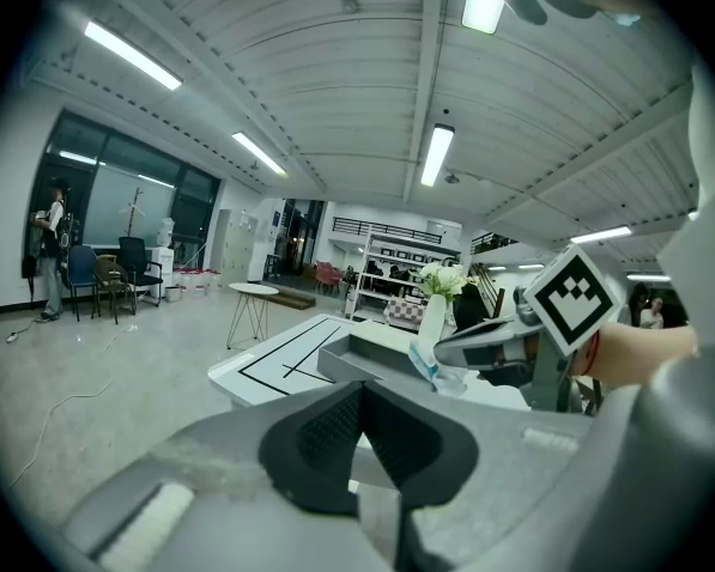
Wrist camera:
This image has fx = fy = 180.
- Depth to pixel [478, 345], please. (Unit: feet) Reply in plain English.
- Roughly 0.6ft from the viewpoint.
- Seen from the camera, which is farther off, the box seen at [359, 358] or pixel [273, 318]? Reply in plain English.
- pixel [273, 318]
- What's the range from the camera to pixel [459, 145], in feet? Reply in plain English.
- Pixel [459, 145] sits about 5.5ft away.
